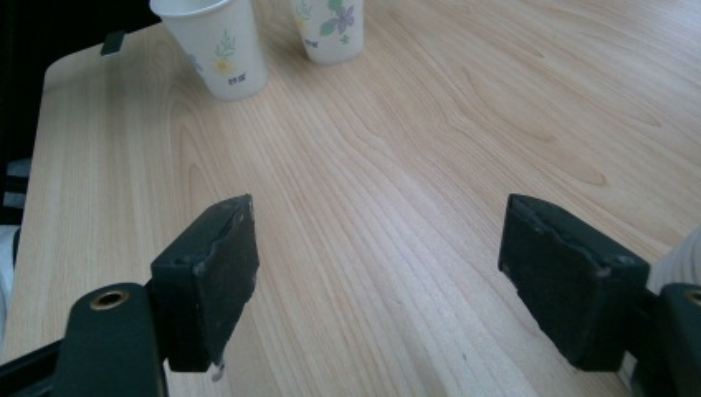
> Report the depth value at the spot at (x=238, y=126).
0.285m
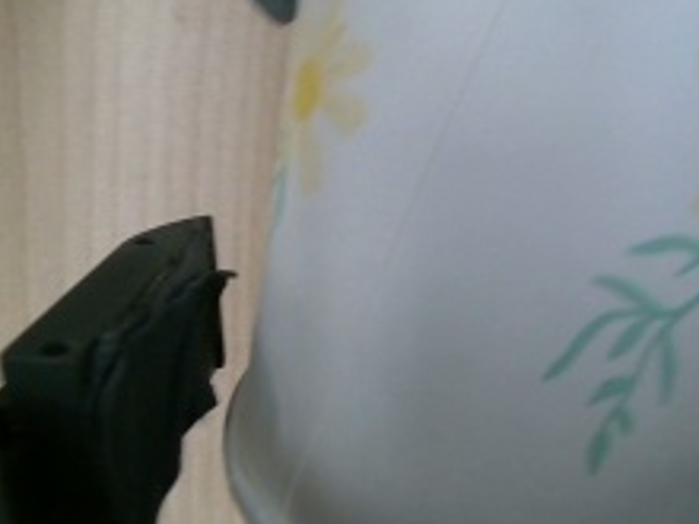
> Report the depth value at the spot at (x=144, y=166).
0.185m
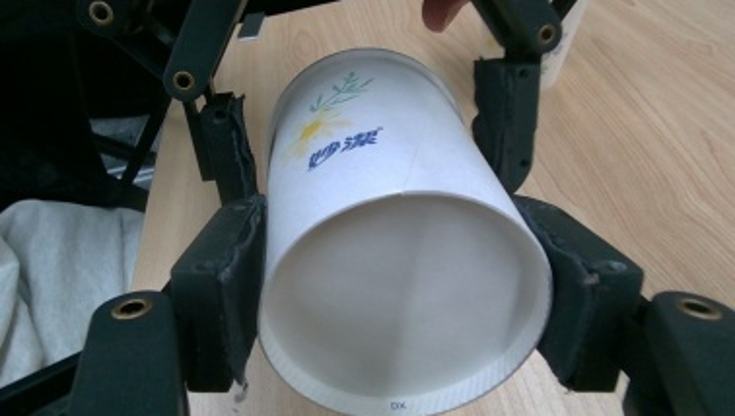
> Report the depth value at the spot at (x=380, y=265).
0.073m
